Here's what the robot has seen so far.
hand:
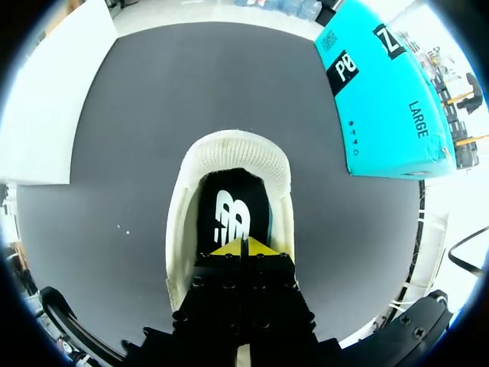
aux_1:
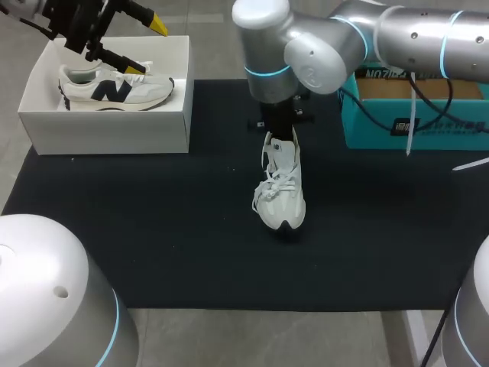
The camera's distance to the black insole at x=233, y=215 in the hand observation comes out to 12.0 centimeters.
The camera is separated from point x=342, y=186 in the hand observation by 19.8 centimeters.
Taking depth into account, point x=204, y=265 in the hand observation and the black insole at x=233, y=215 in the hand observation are 5.1 centimeters apart.
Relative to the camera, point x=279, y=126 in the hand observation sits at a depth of 18.8 centimeters.
